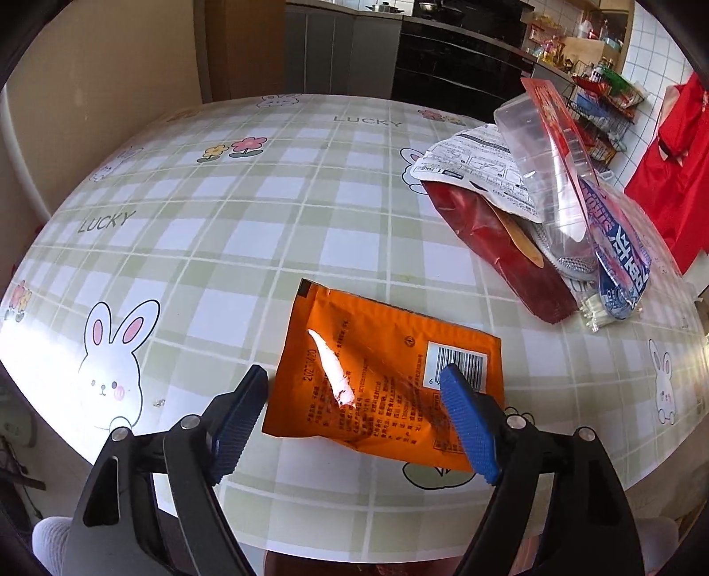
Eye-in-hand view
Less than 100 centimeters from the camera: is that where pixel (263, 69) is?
yep

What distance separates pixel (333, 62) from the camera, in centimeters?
Maybe 117.7 centimeters.

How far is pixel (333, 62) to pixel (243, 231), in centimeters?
166.6 centimeters or so.

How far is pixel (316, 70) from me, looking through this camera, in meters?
1.048 meters or so.

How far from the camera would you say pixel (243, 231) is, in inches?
Roughly 7.0 inches from the viewpoint.

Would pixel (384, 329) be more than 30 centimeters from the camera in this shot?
nope

